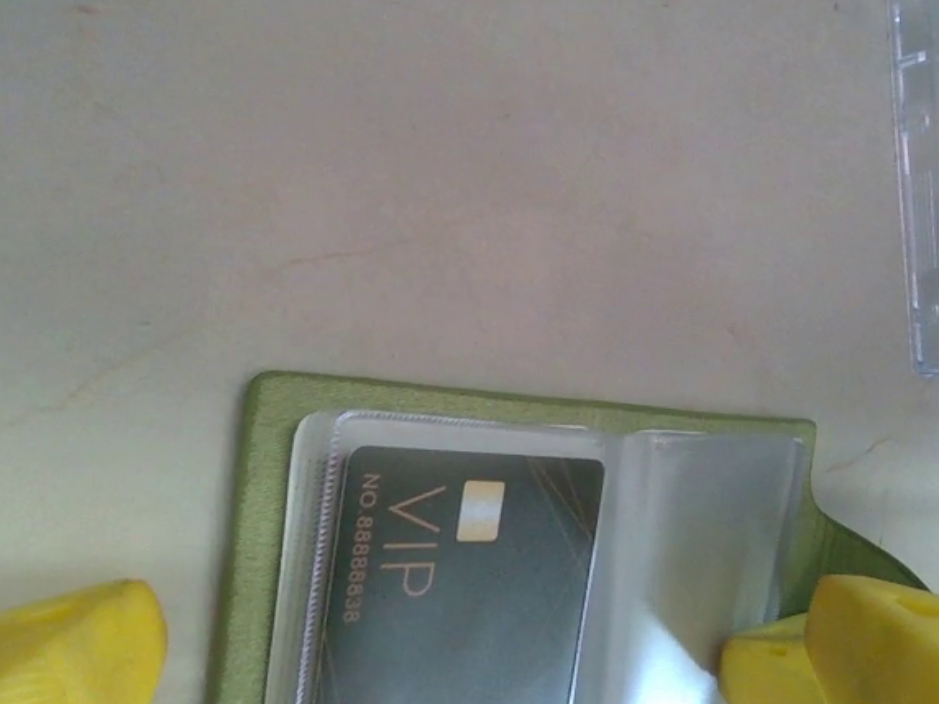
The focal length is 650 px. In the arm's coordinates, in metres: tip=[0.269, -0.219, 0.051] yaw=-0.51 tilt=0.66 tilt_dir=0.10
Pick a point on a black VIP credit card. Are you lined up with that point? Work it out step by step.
Black VIP credit card: pixel (455, 634)
Where the gripper would land if lowered straight down: (407, 558)
Gap right in the image ≈ 0.010 m
Gap up in the image ≈ -0.017 m
Image right, in the arm's axes = (cos(yaw), sin(yaw)) = (cos(-0.51), sin(-0.51)) = (0.873, -0.488)
Image up, in the arm's axes = (-sin(yaw), cos(yaw)) = (0.488, 0.873)
Move = gap right × image right + gap up × image up = 0.010 × (0.873, -0.488) + (-0.017) × (0.488, 0.873) = (0.000, -0.020) m
Target = tip + move = (0.269, -0.219) + (0.000, -0.020) = (0.269, -0.239) m
Distance to move = √(0.000² + (-0.020)²) = 0.02000 m
Lined up (within 0.02 m)? 0.02000 ≥ 0.02, so no
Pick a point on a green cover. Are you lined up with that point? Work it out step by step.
Green cover: pixel (258, 535)
Where the gripper would land if lowered straight down: (407, 558)
Gap right in the image ≈ -0.024 m
Gap up in the image ≈ 0.006 m
Image right, in the arm's axes = (cos(yaw), sin(yaw)) = (cos(-0.51), sin(-0.51)) = (0.873, -0.488)
Image up, in the arm's axes = (-sin(yaw), cos(yaw)) = (0.488, 0.873)
Move = gap right × image right + gap up × image up = -0.024 × (0.873, -0.488) + 0.006 × (0.488, 0.873) = (-0.018, 0.017) m
Target = tip + move = (0.269, -0.219) + (-0.018, 0.017) = (0.251, -0.202) m
Distance to move = √((-0.018)² + 0.017²) = 0.025 m
Lined up (within 0.02 m)? 0.025 ≥ 0.02, so no
